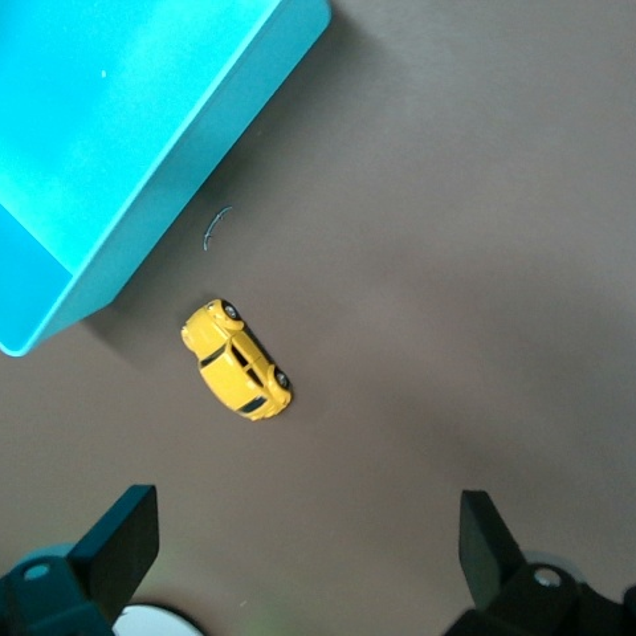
- Where's the yellow beetle car relative to you, gripper frame, all three ways (centimeters)?
= left 7.2, up 1.2, forward 23.1
- Please tell me how far I should go up or down in the gripper's own frame to center on the turquoise bin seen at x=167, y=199. (Unit: centimeters)
= up 13.1
- Guess how far the turquoise bin is from the lens. (Unit: centimeters)
= 35.6
- Is the turquoise bin to the gripper's left or to its right?
= left
